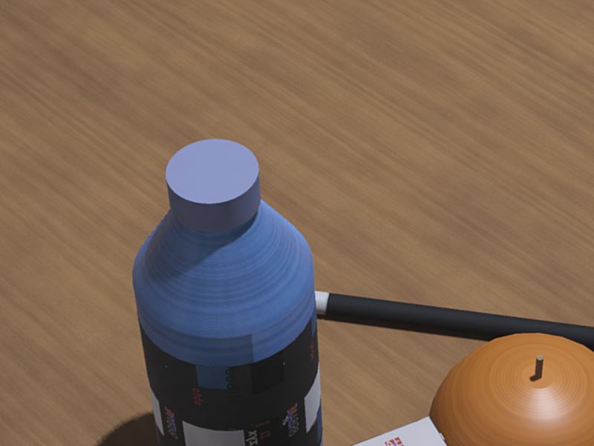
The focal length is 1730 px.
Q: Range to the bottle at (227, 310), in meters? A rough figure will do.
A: About 0.57 m
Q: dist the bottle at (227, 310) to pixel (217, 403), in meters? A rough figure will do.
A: About 0.04 m
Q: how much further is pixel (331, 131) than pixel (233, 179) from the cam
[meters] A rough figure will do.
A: About 0.24 m
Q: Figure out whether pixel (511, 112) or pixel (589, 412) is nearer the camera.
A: Pixel (589, 412)
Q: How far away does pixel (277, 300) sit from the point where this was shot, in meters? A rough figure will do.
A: About 0.57 m
